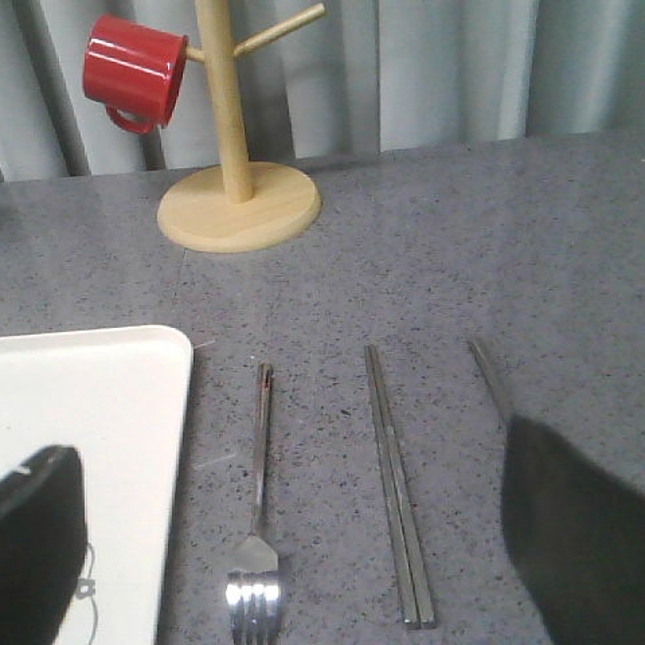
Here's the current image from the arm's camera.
<question>To point directly at the silver fork, which way does the arm need to shift in the wrist camera view, upward or downward?</question>
<answer>down</answer>
<question>Is the silver fork leftwards compared to the claw? Write 1 for yes and 0 for no.</question>
<answer>1</answer>
